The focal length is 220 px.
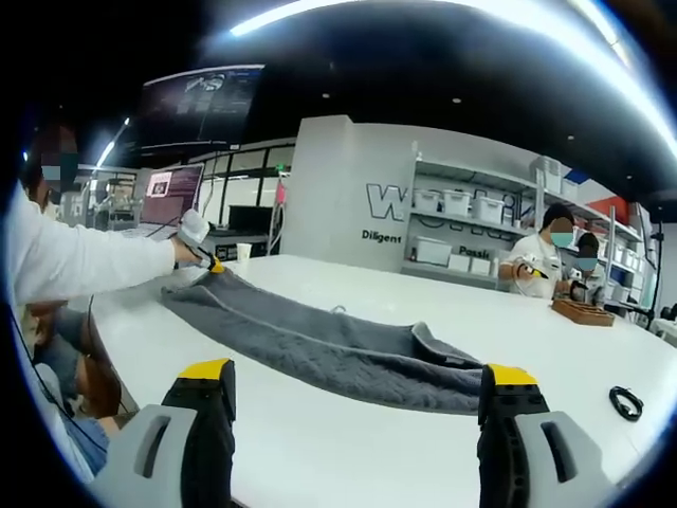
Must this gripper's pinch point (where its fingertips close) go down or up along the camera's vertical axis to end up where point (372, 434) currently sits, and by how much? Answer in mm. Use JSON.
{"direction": "down", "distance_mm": 123}

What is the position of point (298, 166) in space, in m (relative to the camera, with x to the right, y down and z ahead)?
(-0.743, -1.401, 2.933)

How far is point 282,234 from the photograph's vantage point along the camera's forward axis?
10.178 ft

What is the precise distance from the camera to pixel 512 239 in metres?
2.437

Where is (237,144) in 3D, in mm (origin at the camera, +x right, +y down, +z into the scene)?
(-363, -385, 576)

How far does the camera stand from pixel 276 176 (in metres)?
3.727

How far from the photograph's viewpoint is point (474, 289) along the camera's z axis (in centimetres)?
104.6

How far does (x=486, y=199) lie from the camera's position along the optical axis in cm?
193.2

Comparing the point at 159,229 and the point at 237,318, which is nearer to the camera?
the point at 237,318

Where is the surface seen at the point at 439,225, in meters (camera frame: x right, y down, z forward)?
(1.137, -0.497, 2.696)

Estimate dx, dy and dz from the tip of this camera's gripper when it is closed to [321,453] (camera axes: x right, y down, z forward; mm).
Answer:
(-39, 121, 26)

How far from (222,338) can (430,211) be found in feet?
7.421

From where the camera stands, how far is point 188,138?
521 mm

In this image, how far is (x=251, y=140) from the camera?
357.3 cm

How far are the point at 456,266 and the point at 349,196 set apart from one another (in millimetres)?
1655

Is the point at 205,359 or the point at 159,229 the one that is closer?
the point at 205,359

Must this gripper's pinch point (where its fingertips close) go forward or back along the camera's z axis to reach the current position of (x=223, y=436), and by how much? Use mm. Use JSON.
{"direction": "back", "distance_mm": 75}

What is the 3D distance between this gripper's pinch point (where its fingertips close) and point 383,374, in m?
0.193

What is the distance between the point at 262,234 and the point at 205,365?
10.401ft

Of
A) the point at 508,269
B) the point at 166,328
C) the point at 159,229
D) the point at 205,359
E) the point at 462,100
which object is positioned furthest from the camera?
the point at 462,100

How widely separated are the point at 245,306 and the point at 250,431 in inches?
13.09

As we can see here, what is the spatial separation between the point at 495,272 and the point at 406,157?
1.860m

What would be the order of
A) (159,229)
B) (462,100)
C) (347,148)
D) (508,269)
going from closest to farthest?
(159,229) < (508,269) < (462,100) < (347,148)

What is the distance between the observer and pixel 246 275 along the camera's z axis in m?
0.744

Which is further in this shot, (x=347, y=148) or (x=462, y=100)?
(x=347, y=148)

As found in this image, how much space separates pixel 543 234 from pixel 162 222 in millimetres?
2057

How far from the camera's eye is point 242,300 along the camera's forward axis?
48.5cm
